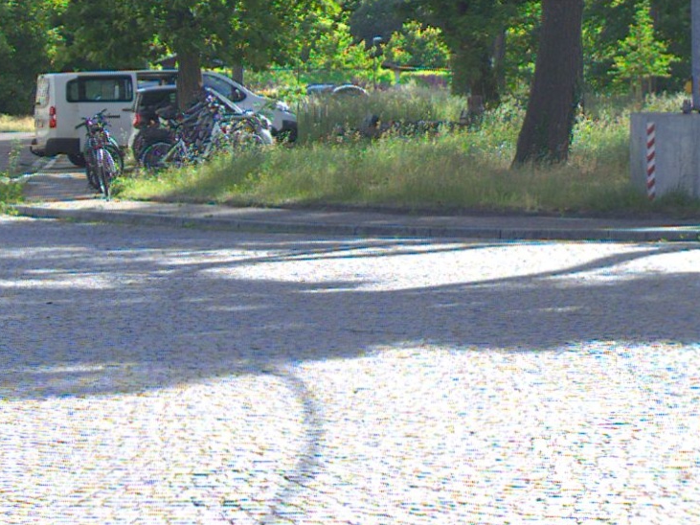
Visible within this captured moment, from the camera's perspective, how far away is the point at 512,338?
19433mm

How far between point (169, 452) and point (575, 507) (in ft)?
6.70

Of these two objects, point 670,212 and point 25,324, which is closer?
point 25,324

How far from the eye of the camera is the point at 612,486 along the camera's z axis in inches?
492

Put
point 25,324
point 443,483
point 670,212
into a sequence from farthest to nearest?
point 670,212
point 25,324
point 443,483

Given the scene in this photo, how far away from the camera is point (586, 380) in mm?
16805

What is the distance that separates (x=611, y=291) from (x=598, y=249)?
4798 mm

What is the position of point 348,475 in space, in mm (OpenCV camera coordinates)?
(-9, 819, 12757)

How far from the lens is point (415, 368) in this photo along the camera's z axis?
17446mm

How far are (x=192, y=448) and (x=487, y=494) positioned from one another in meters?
1.70

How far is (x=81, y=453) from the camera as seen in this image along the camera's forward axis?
43.6 feet

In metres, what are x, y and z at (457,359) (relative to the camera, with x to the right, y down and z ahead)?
(0.58, 0.52, 17.75)

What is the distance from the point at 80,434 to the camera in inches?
553

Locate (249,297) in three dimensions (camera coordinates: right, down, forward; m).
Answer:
(-0.71, 0.24, 23.31)

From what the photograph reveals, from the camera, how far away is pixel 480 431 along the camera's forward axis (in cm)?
1442

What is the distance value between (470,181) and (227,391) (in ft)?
72.0

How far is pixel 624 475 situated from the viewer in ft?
42.6

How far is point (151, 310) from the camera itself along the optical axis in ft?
70.4

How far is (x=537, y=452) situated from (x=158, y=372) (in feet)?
12.7

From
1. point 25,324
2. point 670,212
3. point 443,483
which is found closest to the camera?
point 443,483

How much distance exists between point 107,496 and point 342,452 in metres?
1.74

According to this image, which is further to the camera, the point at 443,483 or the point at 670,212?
the point at 670,212
